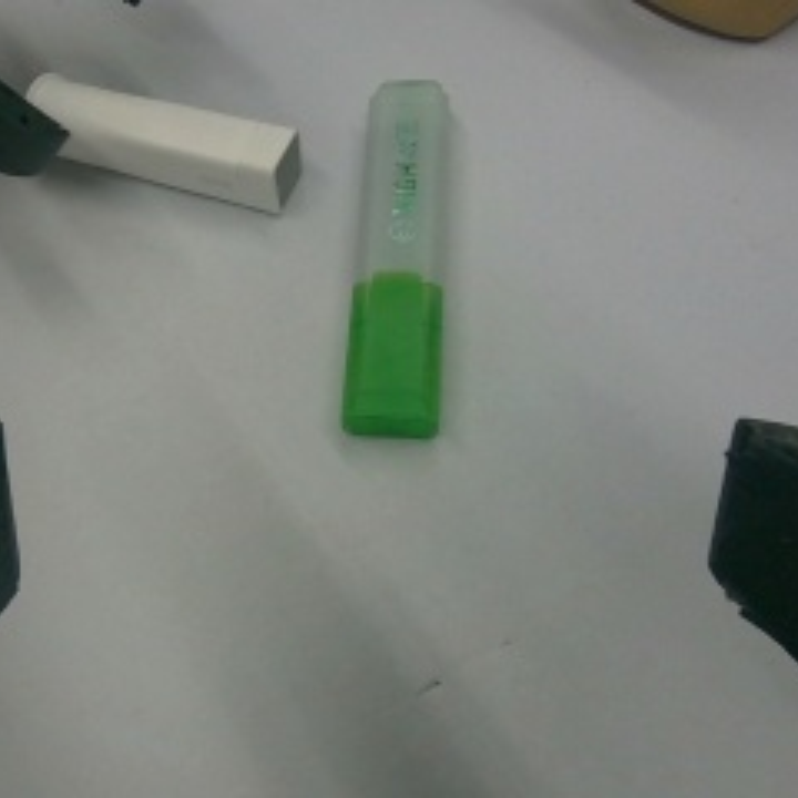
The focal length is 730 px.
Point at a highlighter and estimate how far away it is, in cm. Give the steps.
Pixel: (397, 251)
Opposite edges: (356, 257), (442, 260)
Span in pixels = sqrt((442 - 356)**2 + (260 - 257)**2) = 86 px
Actual span ~ 2.3 cm
Depth = focal length * actual span / span in pixels = 730 * 2.3 / 86 = 19.5 cm
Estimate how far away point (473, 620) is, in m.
0.159
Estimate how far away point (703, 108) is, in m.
0.224
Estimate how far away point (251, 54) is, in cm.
26.5
